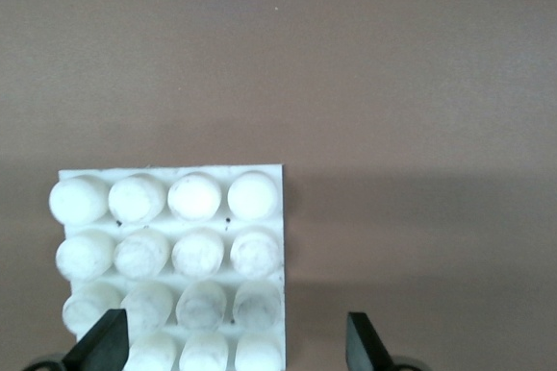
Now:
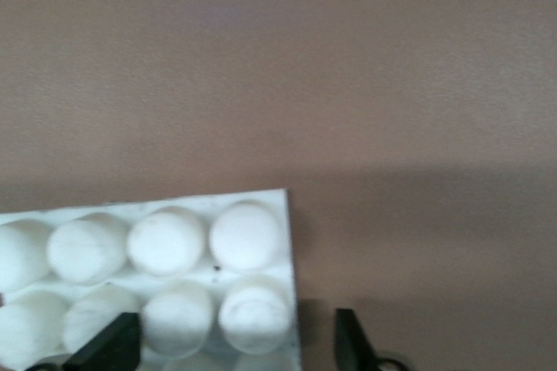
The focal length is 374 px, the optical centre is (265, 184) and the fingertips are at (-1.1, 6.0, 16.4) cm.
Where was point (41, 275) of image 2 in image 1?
[100, 216]
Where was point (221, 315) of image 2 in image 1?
[232, 250]
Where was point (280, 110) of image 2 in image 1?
[281, 103]
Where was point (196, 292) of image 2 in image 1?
[213, 235]
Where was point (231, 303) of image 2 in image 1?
[239, 242]
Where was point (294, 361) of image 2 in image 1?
[281, 289]
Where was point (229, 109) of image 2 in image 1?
[243, 99]
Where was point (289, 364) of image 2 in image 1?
[277, 290]
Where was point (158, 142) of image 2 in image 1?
[188, 121]
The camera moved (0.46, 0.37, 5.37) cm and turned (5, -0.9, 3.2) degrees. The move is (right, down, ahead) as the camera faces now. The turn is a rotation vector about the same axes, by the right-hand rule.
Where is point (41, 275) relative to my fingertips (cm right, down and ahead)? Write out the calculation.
In image 1: (100, 216)
Lens distortion: small
Corrected for the turn = (100, 216) rotated by (-5, 0.9, -3.2) degrees = (108, 258)
Shift in x = 108 − 41 = 67 px
Pixels from centre = 108 − 265 = -157 px
Depth = (focal length × move right − pixels from centre × move ahead) ÷ shift = (374 × 0.46 − (-157) × 5.37) ÷ 67 = (172.04 − (-843.09)) ÷ 67 = 1015.13 ÷ 67 = 15.2 cm
Right of the camera = (x − centre x) × depth ÷ focal length = (41 − 265) × 15.2 ÷ 374 = -9.1 cm
Down from the camera = (y − centre y) × depth ÷ focal length = (275 − 184) × 15.2 ÷ 374 = 3.7 cm
From the fingertips = (right, down, depth) − fingertips = (-9.1, 3.7, 15.2) − (-1.1, 6.0, 16.4) = (-8.0, -2.3, -1.2) cm
Between the fingers? no
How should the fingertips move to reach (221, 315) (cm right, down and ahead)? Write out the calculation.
In image 1: (232, 250)
Lens distortion: small
Corrected for the turn = (232, 250) rotated by (-5, 0.9, -3.2) degrees = (242, 286)
Shift in y = 286 − 315 = -29 px
Pixels from centre = 286 − 184 = 102 px
Depth = (focal length × move down − pixels from centre × move ahead) ÷ shift = (374 × 0.37 − 102 × 5.37) ÷ (-29) = (138.38 − 547.74) ÷ (-29) = -409.36 ÷ (-29) = 14.1 cm
Right of the camera = (x − centre x) × depth ÷ focal length = (221 − 265) × 14.1 ÷ 374 = -1.7 cm
Down from the camera = (y − centre y) × depth ÷ focal length = (315 − 184) × 14.1 ÷ 374 = 4.9 cm
From the fingertips = (right, down, depth) − fingertips = (-1.7, 4.9, 14.1) − (-1.1, 6.0, 16.4) = (-0.6, -1.1, -2.3) cm
Between the fingers? maybe
